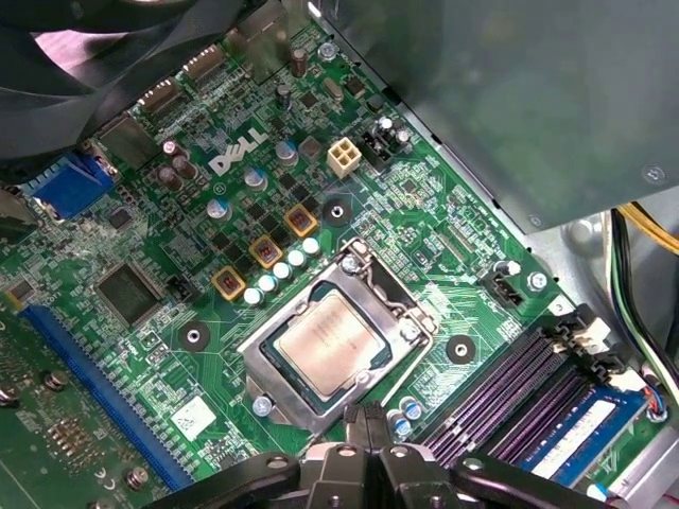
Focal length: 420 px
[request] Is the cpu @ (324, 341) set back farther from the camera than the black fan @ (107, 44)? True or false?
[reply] True
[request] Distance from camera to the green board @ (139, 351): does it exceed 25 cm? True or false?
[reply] False
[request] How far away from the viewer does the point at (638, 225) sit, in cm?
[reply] ~15.8 cm
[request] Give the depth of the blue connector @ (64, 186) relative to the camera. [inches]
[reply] ~5.8 in
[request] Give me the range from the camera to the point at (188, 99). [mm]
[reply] ~175 mm
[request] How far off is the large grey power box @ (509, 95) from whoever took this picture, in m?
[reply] ~0.135 m
